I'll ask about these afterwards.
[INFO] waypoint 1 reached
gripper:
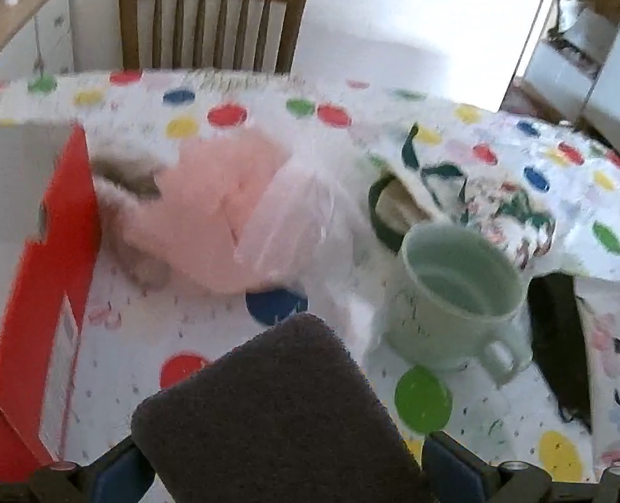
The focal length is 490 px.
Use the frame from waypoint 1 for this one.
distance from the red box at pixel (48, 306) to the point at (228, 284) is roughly 4.3 inches
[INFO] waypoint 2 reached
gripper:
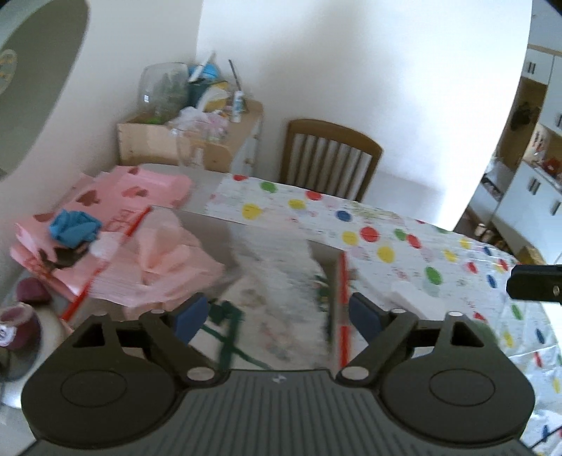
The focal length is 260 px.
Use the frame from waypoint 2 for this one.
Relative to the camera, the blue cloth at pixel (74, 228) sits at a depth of 13.8 inches.
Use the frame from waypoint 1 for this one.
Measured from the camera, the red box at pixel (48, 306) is 9.1 inches away.
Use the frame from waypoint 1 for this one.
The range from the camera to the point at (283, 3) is 41.4 inches.
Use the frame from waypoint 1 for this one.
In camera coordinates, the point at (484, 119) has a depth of 24.9 inches.
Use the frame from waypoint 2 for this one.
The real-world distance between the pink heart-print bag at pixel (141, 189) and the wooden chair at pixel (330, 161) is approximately 35.9 inches.
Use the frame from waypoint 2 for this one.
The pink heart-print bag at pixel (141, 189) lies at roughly 19.3 inches from the camera.
